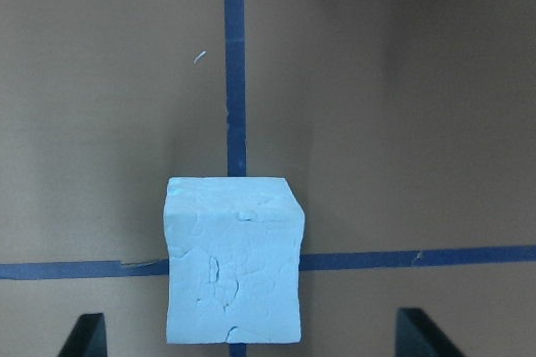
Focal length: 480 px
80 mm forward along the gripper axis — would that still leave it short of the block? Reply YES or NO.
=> NO
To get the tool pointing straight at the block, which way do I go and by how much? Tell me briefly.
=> Shift 3 mm to the left and 23 mm up.
